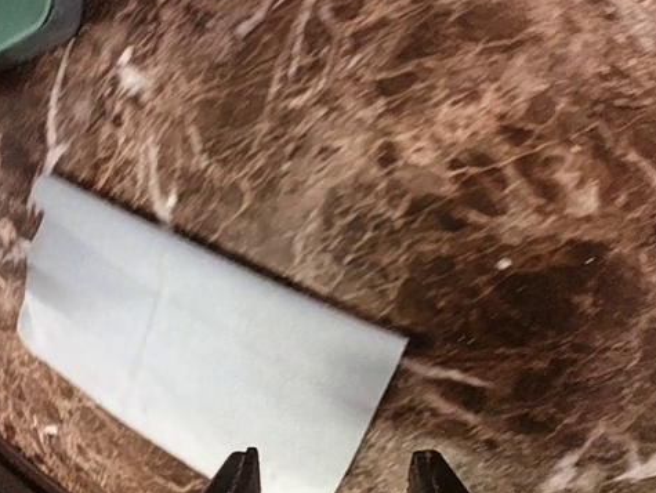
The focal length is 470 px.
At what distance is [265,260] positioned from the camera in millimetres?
134

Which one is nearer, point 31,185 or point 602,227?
point 602,227

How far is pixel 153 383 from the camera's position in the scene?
14.5 centimetres

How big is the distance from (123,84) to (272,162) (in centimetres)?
6.3

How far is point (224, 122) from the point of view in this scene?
135mm

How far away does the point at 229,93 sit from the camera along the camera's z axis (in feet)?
0.441

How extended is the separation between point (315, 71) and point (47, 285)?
4.86 inches

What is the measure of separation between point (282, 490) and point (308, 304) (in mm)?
62

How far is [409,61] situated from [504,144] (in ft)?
0.112

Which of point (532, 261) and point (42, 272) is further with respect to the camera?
point (42, 272)

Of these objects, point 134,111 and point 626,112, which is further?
point 134,111

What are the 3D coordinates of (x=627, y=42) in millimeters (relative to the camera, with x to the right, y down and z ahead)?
(83, -56, 104)

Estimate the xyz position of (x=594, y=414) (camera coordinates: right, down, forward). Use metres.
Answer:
(0.074, 0.048, 0.112)

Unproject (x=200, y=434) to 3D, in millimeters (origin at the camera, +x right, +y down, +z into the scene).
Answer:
(-41, 61, 142)

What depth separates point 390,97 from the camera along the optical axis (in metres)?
0.123

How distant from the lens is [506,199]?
116 mm

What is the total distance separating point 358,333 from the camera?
12.6cm

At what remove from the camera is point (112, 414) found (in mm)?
153

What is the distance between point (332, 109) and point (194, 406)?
100 millimetres

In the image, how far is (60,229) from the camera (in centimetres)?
15.3

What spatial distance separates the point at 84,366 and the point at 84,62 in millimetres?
111
